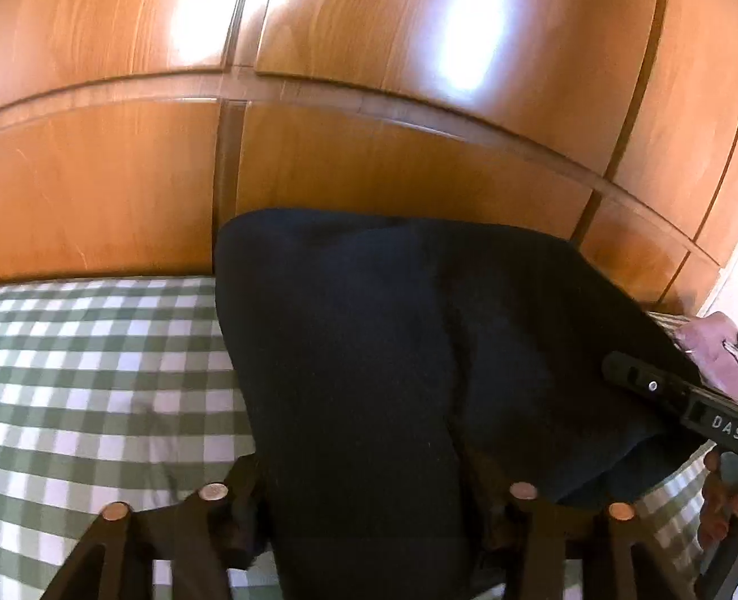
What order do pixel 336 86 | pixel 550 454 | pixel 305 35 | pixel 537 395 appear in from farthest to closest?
pixel 336 86 > pixel 305 35 > pixel 537 395 > pixel 550 454

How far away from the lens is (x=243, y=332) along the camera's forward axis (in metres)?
0.137

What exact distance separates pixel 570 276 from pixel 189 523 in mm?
269

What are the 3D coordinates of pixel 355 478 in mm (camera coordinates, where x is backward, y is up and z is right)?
(-90, -51, -4)

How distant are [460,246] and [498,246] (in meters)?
0.035

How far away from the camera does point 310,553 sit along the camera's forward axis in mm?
72

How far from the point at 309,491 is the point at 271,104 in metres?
0.242

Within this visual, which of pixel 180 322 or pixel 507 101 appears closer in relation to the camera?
pixel 180 322

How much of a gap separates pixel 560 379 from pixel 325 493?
0.490 feet

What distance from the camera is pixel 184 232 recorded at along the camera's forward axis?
0.257 meters

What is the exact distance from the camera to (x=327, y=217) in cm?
24.2

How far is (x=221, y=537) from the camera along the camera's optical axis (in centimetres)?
6.1

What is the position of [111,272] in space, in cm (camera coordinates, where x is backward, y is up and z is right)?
(-25.3, 3.0, -23.2)

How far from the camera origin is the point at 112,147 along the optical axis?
0.637ft

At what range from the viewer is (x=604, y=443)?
0.135 metres

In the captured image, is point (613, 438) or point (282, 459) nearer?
point (282, 459)

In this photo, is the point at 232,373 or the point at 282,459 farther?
the point at 232,373

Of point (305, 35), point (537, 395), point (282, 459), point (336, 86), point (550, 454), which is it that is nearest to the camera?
point (282, 459)

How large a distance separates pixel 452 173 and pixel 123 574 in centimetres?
32.3

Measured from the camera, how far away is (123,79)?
16.6 cm

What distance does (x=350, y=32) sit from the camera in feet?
0.639

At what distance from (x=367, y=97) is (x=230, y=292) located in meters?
0.177

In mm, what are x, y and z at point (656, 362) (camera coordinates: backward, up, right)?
(-173, -37, 194)
